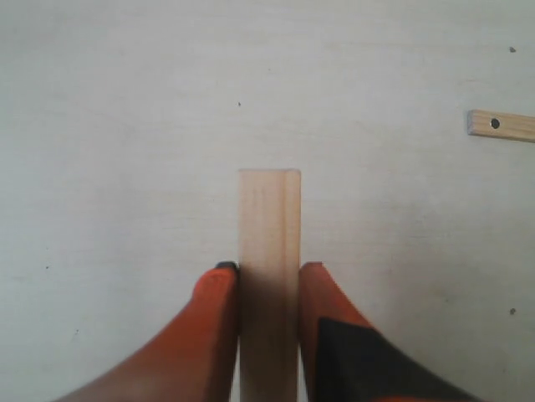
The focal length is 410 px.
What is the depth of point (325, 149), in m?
0.29
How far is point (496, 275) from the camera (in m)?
0.30
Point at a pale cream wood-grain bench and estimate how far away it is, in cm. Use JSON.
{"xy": [125, 126], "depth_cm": 26.2}
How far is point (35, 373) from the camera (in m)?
0.23
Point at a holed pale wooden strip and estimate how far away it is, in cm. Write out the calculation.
Position in the image: (500, 126)
Edges: (499, 138), (502, 113)
Size in the image = √((502 − 499)² + (138 − 113)²) = 25 px
Actual size ≈ 2.0 cm
Distance from the camera = focal length × actual size ÷ size in the image = 410 × 2.0 ÷ 25 = 32.8 cm
